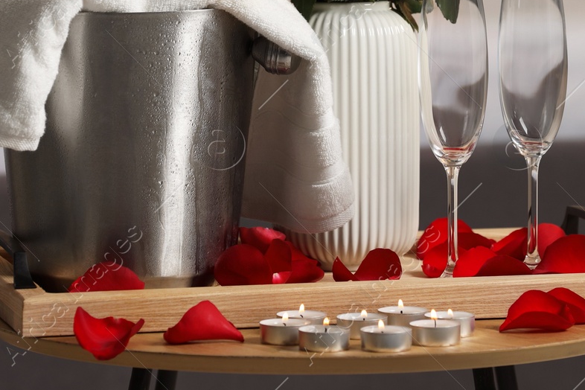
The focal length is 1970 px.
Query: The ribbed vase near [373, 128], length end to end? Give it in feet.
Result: 0.7
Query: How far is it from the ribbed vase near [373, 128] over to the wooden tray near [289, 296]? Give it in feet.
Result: 0.6
